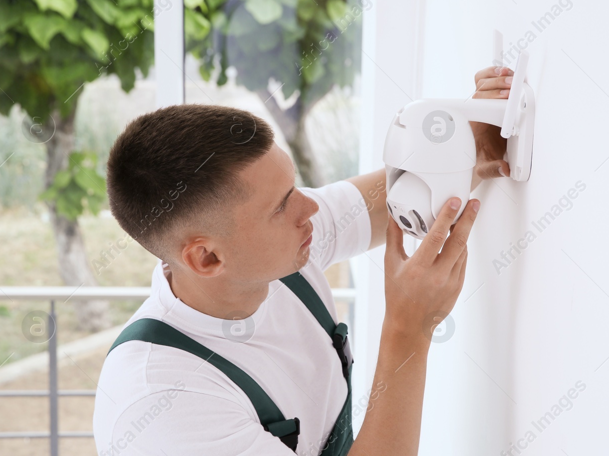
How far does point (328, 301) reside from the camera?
105cm

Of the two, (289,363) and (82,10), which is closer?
(289,363)

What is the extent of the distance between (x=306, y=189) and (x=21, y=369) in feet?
4.59

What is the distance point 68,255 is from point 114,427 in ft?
4.05

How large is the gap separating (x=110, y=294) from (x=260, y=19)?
922 mm

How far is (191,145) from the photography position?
76cm

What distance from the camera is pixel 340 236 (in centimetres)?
102

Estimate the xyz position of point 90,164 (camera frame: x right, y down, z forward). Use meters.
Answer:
(-0.67, -0.20, 1.83)

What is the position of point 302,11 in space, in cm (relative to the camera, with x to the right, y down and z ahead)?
(0, -58, 153)

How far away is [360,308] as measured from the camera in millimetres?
1589

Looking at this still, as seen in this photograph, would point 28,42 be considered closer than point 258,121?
No

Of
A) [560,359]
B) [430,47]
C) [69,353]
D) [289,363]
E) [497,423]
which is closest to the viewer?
[560,359]

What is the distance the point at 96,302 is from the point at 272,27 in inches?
40.5

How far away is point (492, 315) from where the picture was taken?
29.6 inches

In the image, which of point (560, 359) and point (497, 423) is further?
point (497, 423)

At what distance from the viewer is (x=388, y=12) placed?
4.31 ft

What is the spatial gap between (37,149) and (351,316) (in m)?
1.09

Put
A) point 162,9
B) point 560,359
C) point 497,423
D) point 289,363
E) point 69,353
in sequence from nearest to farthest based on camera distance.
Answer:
1. point 560,359
2. point 497,423
3. point 289,363
4. point 162,9
5. point 69,353

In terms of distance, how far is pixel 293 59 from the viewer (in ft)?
5.18

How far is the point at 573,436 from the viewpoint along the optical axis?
1.64 ft

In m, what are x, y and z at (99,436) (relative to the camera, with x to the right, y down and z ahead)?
(-0.27, 0.28, 0.78)

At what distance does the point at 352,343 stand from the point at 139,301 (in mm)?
673

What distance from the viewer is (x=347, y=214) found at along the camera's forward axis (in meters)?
1.01
